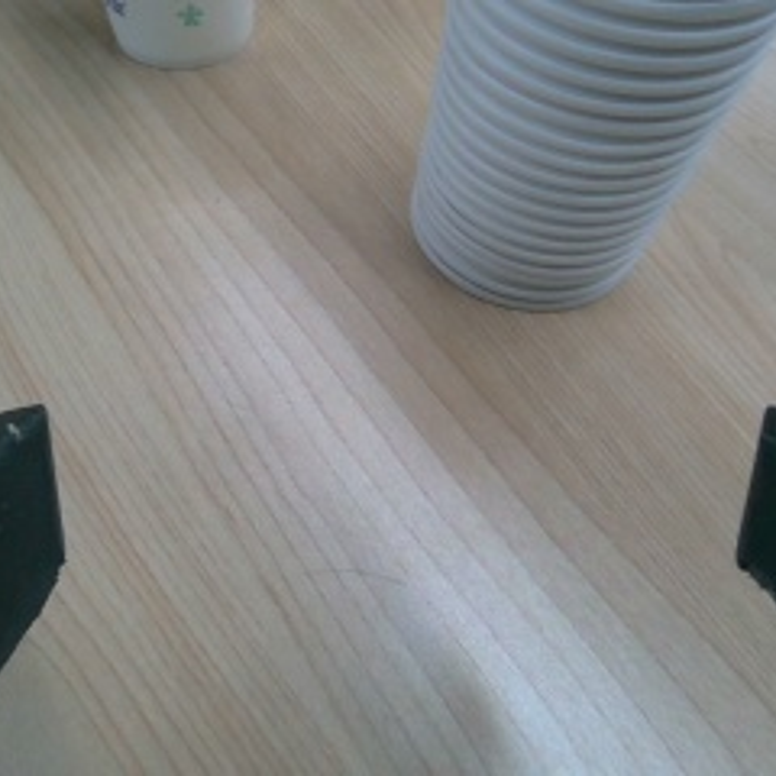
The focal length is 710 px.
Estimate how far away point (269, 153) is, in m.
0.237
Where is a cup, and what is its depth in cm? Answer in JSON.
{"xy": [176, 33], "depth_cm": 24.9}
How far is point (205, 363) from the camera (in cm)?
19.4
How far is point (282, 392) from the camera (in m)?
0.191
